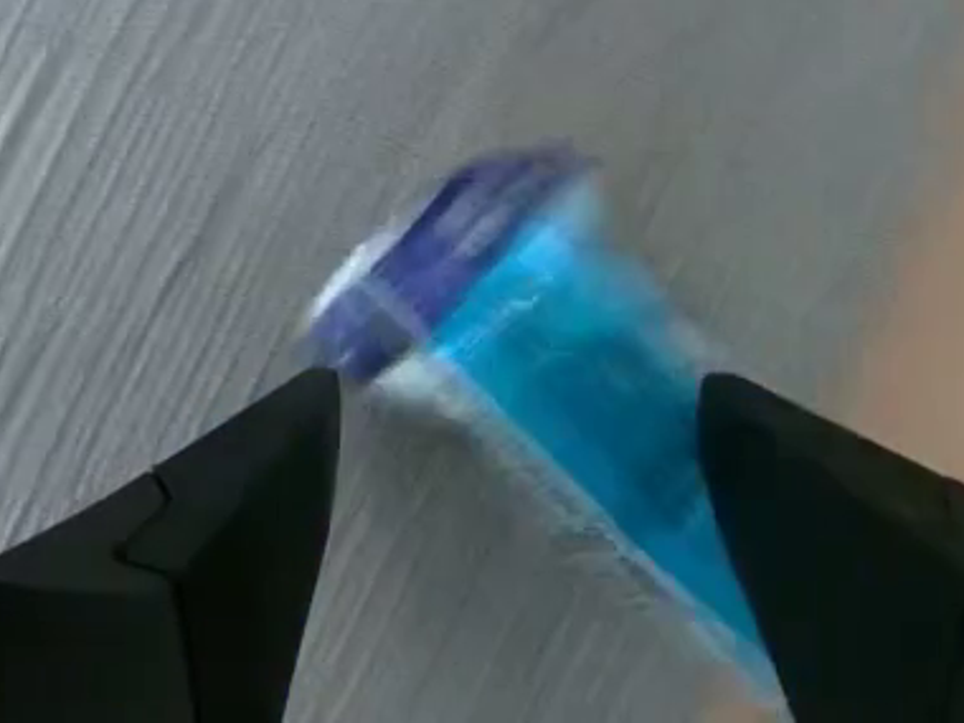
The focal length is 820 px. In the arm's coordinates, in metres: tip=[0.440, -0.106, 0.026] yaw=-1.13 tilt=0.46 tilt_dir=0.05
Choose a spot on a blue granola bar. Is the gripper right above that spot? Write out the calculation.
Blue granola bar: pixel (541, 381)
Going straight down, the gripper lands at: (532, 416)
Offset right in the image ≈ 0.001 m
Offset up in the image ≈ 0.005 m
Image right, in the arm's axes = (cos(yaw), sin(yaw)) = (cos(-1.13), sin(-1.13)) = (0.427, -0.904)
Image up, in the arm's axes = (-sin(yaw), cos(yaw)) = (0.904, 0.427)
Move = offset right × image right + offset up × image up = 0.001 × (0.427, -0.904) + 0.005 × (0.904, 0.427) = (0.005, 0.001) m
New position = tip + move = (0.440, -0.106) + (0.005, 0.001) = (0.445, -0.105) m
Distance to move = √(0.005² + 0.001²) = 0.005 m
Lined up (within 0.02 m)? 0.005 < 0.02, so yes
